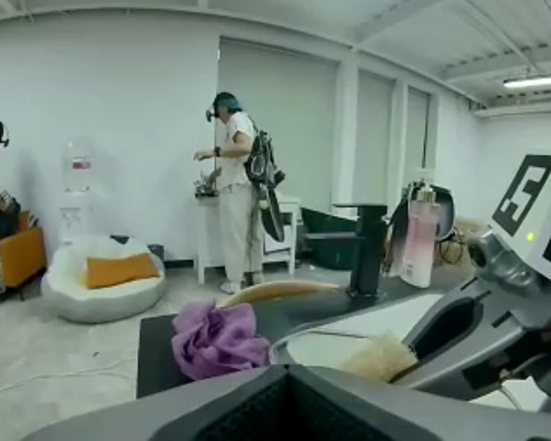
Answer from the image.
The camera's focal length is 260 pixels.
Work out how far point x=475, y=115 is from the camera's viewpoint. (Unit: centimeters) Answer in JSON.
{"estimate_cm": 404.8}
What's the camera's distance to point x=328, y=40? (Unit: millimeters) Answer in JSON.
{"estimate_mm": 2950}
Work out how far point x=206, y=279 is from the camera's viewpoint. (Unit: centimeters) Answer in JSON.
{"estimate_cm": 245.3}
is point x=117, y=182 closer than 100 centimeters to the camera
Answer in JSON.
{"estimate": false}
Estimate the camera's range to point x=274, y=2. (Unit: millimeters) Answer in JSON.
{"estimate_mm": 2356}
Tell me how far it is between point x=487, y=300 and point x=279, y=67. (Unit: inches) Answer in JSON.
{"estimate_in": 131.8}
